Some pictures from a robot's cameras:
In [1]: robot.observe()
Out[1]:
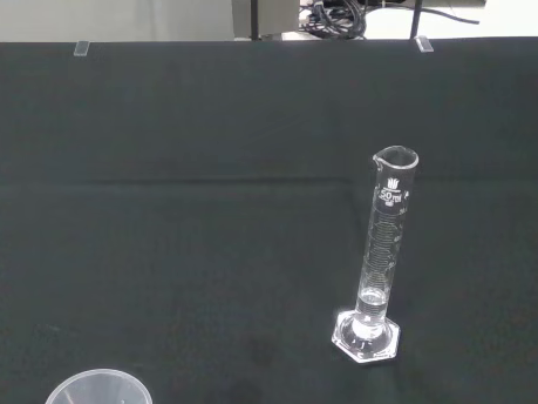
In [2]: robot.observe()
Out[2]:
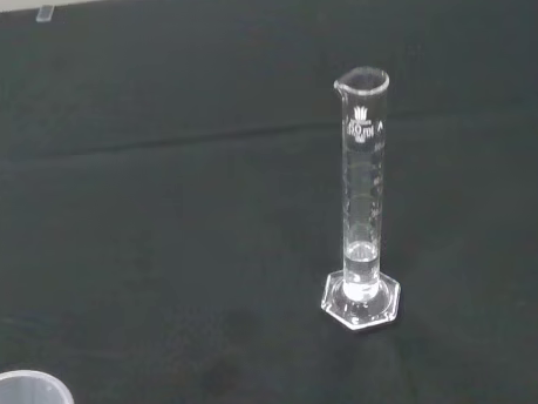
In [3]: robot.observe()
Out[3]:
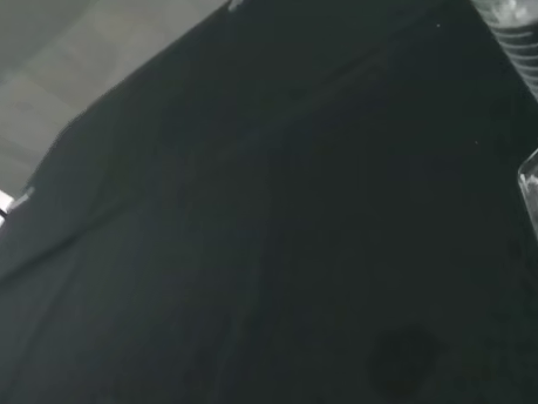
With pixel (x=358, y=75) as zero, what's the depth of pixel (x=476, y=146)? -12.9 centimetres
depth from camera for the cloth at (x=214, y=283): 39.4 centimetres
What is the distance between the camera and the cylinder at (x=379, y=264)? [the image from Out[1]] 57.3 centimetres
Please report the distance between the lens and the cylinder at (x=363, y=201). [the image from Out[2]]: 47.4 centimetres
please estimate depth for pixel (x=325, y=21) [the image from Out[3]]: 55.2 centimetres
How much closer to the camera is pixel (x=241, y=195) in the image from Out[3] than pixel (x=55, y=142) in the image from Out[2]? 29.0 centimetres
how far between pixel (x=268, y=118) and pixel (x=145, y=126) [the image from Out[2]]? 12.9 centimetres
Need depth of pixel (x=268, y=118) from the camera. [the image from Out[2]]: 74.0 centimetres
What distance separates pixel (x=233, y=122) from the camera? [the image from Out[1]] 89.8 centimetres
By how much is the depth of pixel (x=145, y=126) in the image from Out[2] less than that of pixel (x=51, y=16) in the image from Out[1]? 129.1 centimetres
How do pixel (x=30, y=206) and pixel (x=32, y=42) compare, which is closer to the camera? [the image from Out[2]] Pixel (x=30, y=206)
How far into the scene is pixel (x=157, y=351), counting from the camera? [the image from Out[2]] 52.9 centimetres
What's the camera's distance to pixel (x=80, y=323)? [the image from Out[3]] 48.3 centimetres
